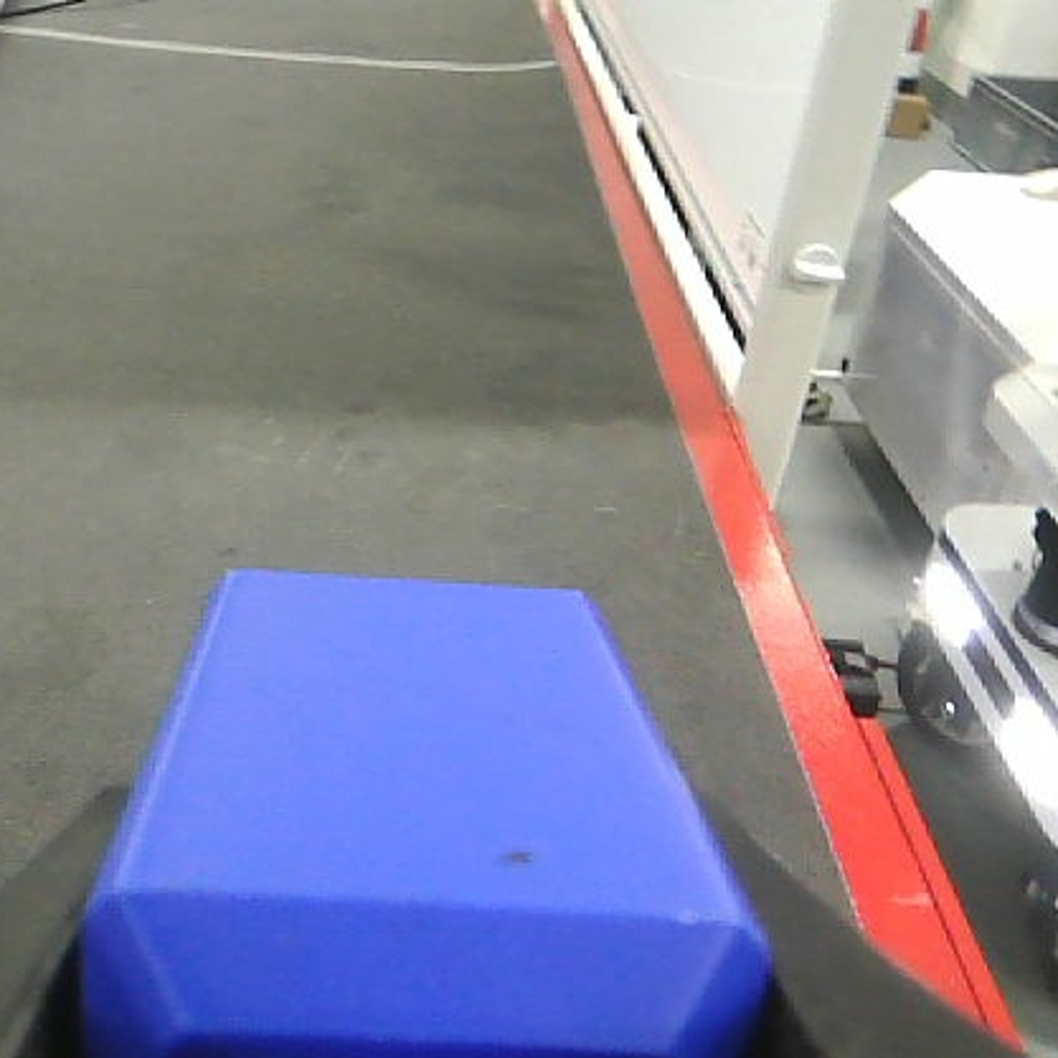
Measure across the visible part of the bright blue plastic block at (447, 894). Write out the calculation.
Physical size: about 4.6 cm
Endpoints: (92, 894), (744, 894)
Apparent size = 744 - 92 = 652 px
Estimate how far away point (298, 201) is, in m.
0.936
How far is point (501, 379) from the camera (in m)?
0.719
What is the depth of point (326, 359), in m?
0.728
